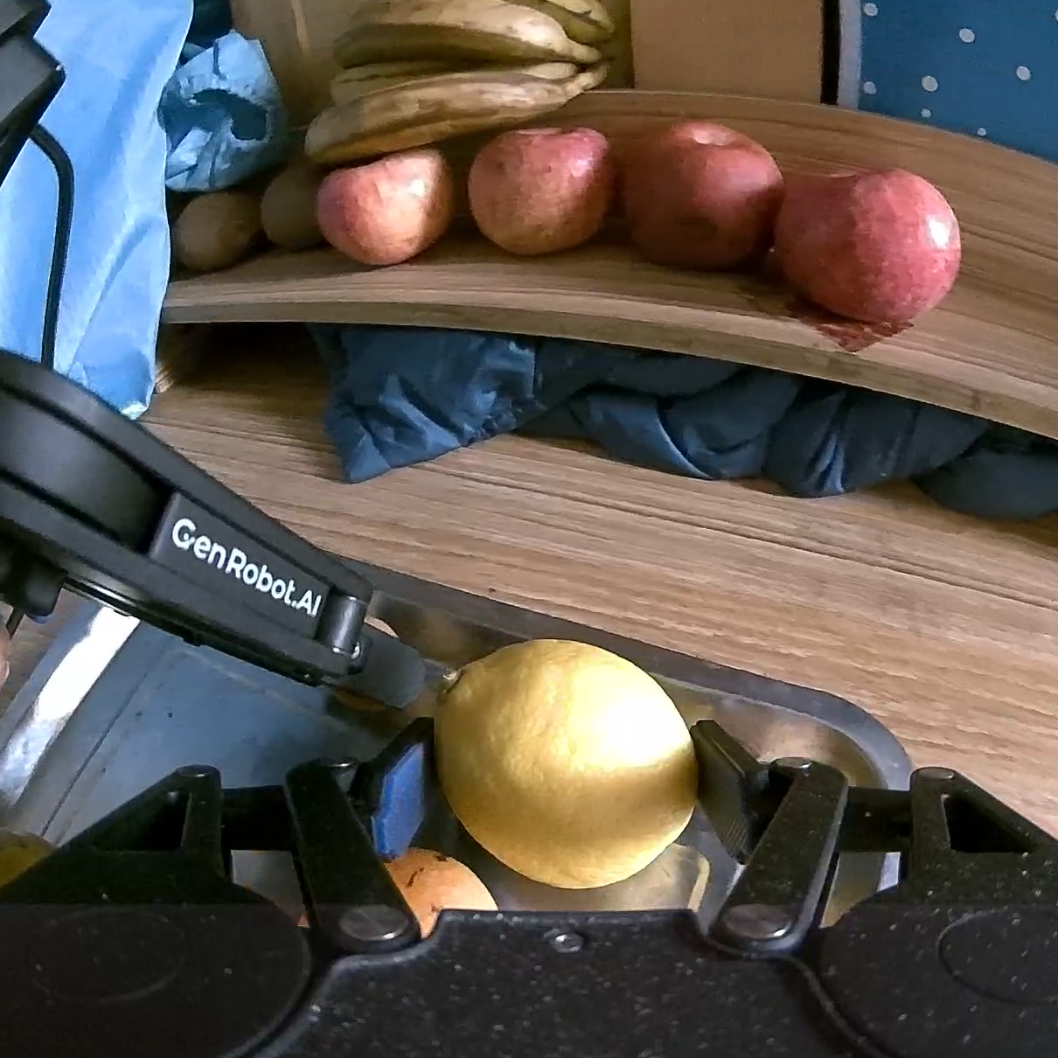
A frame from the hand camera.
The vertical direction in the picture that takes the dark blue cloth at pixel (x=410, y=393) to the light blue cloth at pixel (x=220, y=106) is up.
Left/right direction to push the light blue cloth at pixel (x=220, y=106) to the dark blue cloth at pixel (x=410, y=393): right.
In distance from the camera, the lemon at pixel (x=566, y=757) compared with the dark blue cloth at pixel (x=410, y=393) is closer.
To reach the light blue cloth at pixel (x=220, y=106), the lemon would have to move horizontally in the image, toward the left.
the depth move for the light blue cloth at pixel (x=220, y=106) to reach the lemon, relative to the camera, is closer
